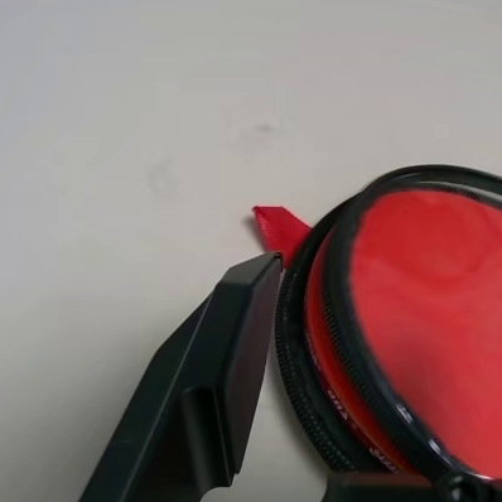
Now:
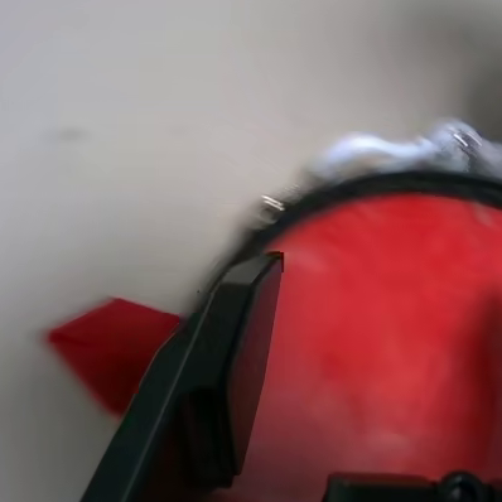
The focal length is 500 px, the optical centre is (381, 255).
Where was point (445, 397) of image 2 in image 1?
out of view
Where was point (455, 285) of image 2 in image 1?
out of view
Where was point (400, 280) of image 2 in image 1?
[492, 231]
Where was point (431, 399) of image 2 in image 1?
out of view
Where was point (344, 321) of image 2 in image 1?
[454, 244]
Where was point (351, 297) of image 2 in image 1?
[460, 232]
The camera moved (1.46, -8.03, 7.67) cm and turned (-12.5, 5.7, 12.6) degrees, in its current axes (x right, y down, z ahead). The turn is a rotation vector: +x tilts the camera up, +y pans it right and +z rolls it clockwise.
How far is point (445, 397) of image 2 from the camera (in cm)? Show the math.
In image 1: out of view, so can't triangulate
Depth by eye ≈ 14.8 cm
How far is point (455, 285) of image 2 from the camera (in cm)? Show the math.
In image 1: out of view, so can't triangulate
Depth by eye ≈ 16.1 cm
